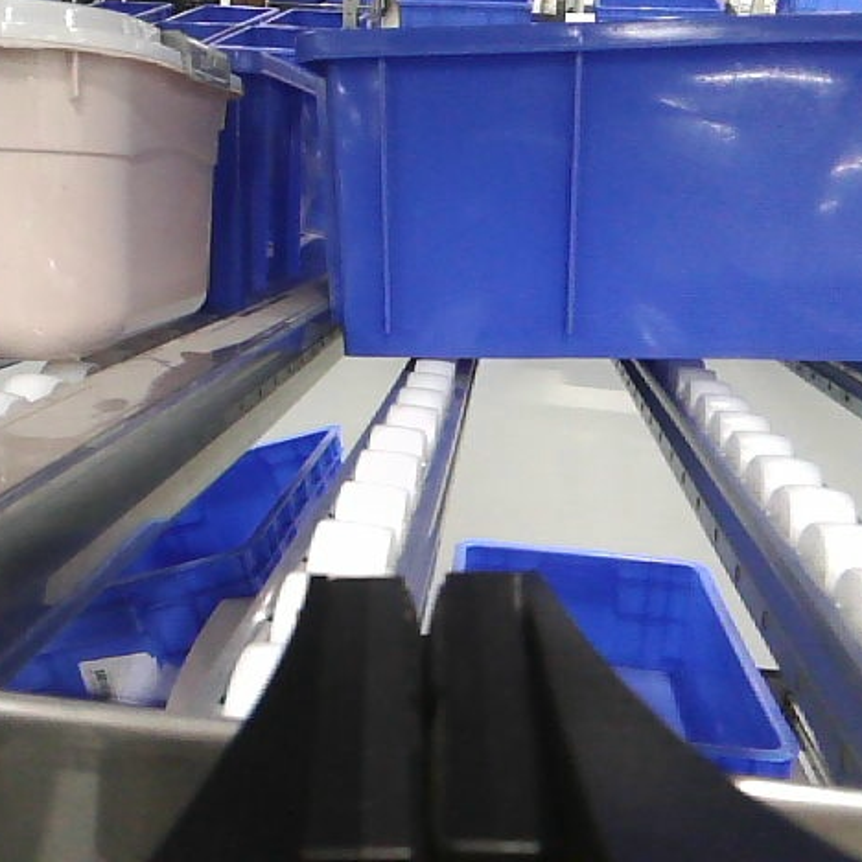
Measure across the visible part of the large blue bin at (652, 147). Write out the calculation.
Actual span: about 16.5 cm
Endpoints: (652, 23), (652, 356)
Span in pixels = 356 - 23 = 333 px
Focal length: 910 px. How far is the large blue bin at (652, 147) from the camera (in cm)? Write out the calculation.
Depth = focal length * actual span / span in pixels = 910 * 16.5 / 333 = 45.1 cm
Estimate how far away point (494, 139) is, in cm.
46.3
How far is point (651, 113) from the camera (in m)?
0.450
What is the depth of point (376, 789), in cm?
7.3
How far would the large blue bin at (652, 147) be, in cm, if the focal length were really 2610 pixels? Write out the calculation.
Depth = focal length * actual span / span in pixels = 2610 * 16.5 / 333 = 129.3 cm
